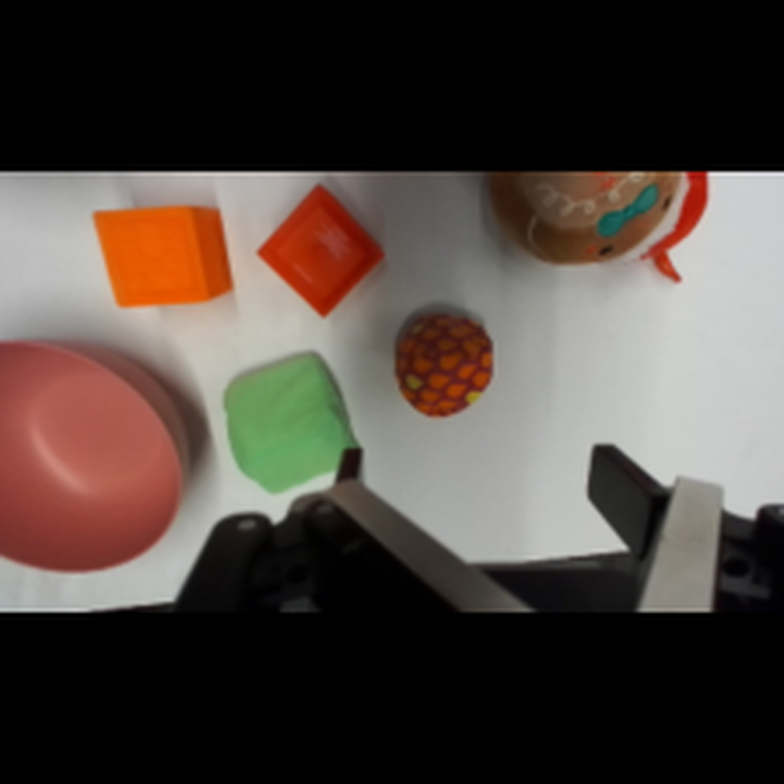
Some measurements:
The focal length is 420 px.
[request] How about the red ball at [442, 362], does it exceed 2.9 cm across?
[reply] yes
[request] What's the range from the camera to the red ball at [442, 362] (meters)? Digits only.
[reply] 0.267
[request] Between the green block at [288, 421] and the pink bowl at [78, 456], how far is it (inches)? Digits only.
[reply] 7.3
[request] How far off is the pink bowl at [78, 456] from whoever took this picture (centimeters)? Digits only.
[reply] 33.9
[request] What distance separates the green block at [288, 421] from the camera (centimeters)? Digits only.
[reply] 30.1
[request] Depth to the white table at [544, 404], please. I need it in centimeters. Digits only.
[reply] 34.3
